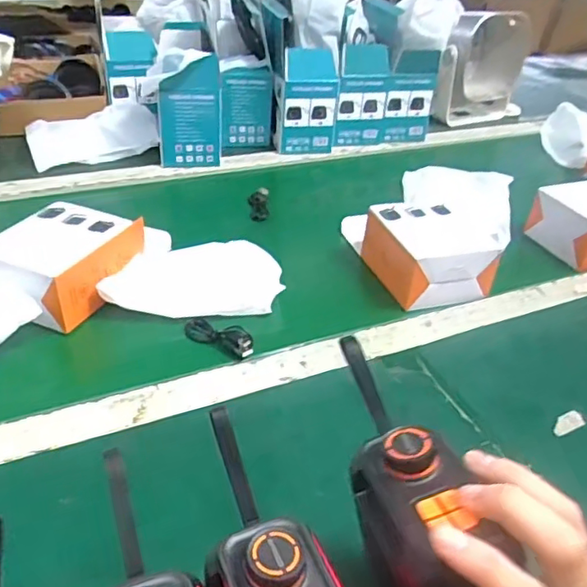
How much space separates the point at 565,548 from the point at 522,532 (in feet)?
0.05

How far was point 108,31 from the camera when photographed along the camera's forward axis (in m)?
0.98

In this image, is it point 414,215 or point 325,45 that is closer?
point 414,215

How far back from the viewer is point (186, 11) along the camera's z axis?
0.94m

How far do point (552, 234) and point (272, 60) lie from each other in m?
0.48

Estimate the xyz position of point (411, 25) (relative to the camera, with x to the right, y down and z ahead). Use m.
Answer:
(0.180, -0.408, 0.886)

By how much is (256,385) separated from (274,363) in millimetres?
32

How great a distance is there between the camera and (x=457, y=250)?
573 mm

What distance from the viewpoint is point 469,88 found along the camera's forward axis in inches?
46.93

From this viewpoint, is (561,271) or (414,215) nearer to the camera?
(414,215)

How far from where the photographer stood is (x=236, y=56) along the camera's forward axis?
88.3 cm

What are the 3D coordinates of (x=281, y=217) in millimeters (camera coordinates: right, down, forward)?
(-21, -128, 983)

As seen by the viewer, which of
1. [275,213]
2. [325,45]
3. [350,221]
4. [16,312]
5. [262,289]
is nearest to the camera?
[16,312]

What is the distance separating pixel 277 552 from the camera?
0.24m

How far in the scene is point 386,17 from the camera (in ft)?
3.09

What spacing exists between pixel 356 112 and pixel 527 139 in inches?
13.65

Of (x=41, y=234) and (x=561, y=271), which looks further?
(x=561, y=271)

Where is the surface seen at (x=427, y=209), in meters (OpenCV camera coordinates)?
(0.149, -0.093, 0.647)

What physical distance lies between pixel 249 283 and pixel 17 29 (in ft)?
7.80

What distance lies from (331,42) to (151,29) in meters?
0.33

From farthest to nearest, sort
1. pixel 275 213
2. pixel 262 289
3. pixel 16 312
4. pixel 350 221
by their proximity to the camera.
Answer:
pixel 275 213
pixel 350 221
pixel 262 289
pixel 16 312

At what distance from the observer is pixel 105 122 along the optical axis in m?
0.87

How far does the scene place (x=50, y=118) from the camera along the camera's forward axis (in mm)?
878
